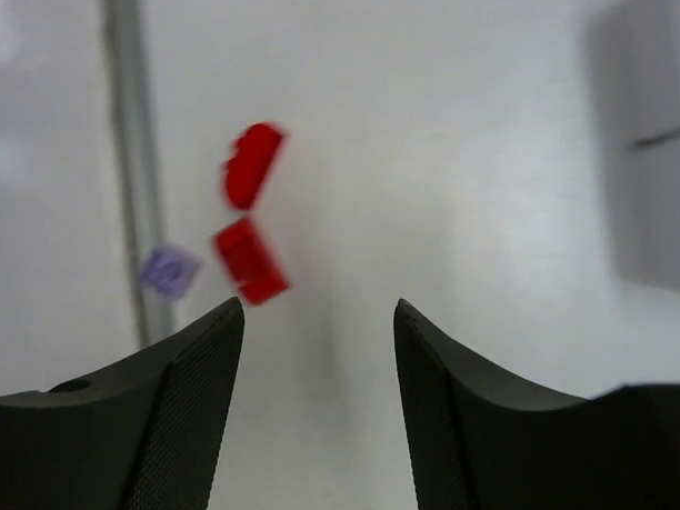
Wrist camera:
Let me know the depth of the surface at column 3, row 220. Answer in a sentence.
The depth of the surface at column 3, row 220 is 35.5 cm.
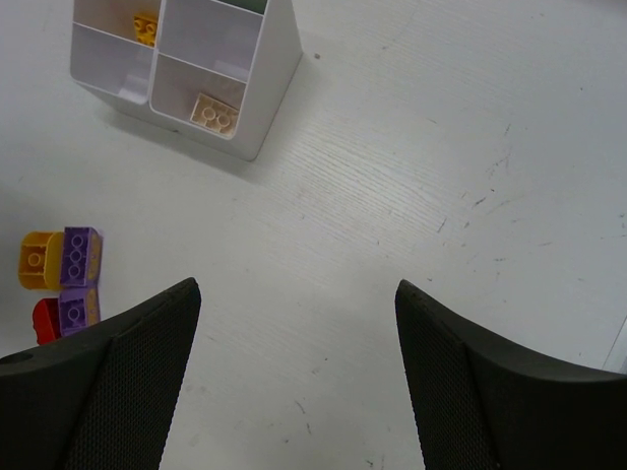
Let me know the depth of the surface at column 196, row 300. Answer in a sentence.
The depth of the surface at column 196, row 300 is 14.7 cm.
